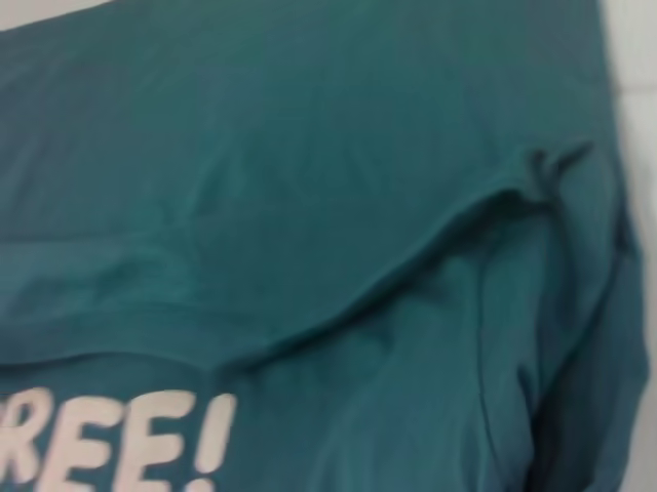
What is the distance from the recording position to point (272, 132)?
1.256ft

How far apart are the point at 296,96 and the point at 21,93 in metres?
0.251

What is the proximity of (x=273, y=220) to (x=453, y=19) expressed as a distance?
16.9cm

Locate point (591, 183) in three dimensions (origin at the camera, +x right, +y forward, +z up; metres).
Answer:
(0.121, 0.294, 0.031)

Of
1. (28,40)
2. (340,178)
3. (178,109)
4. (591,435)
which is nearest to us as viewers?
(591,435)

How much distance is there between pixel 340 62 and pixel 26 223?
23.2cm

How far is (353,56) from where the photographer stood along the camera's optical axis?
39.6cm

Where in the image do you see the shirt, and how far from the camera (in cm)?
(308, 174), 35.5 cm

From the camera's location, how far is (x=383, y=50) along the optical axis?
0.390 metres

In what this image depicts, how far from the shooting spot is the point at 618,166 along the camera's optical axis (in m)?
0.297

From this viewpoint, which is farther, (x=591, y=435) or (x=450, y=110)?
(x=450, y=110)

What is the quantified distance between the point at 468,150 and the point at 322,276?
10.2cm

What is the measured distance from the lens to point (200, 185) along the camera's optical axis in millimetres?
378

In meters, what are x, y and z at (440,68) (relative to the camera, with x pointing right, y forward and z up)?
(0.062, 0.366, 0.106)

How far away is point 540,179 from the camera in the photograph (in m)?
0.302

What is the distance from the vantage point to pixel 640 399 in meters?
0.242

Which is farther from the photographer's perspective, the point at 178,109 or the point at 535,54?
the point at 178,109

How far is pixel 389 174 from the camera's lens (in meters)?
0.336
